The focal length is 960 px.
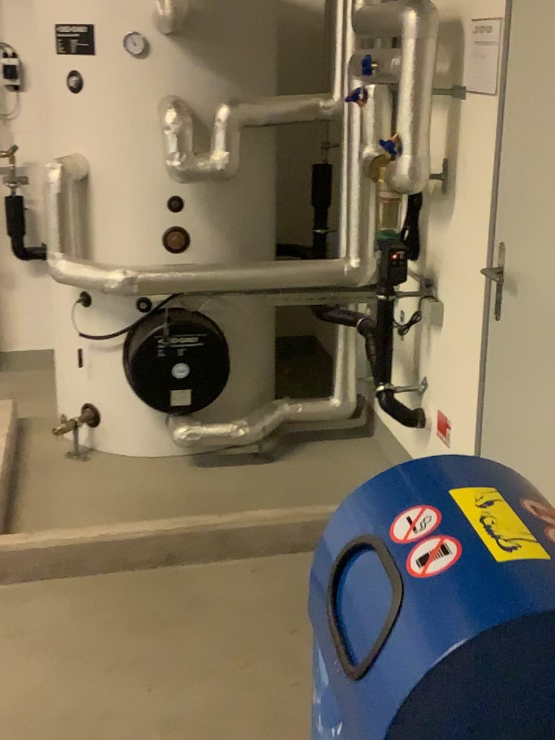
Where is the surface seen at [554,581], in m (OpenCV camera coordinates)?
(0.29, 0.22, 1.03)

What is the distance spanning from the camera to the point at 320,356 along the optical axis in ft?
15.7

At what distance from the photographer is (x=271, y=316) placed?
4078 millimetres

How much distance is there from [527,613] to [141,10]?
114 inches

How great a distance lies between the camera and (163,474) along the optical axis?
12.4 feet

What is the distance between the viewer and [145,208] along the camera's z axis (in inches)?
142

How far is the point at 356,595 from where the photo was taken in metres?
1.17

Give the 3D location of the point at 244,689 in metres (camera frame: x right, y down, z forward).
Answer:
(-0.08, 0.82, 2.54)

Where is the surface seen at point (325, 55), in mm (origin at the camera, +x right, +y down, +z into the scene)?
(237, -1564, 4665)

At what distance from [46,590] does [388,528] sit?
2008 mm

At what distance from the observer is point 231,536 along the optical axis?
10.4 ft

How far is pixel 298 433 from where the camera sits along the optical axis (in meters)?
4.09

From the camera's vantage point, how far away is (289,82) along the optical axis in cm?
476

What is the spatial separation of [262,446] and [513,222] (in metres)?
1.70

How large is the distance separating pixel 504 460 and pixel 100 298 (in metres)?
1.78

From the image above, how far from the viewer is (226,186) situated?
12.1 ft
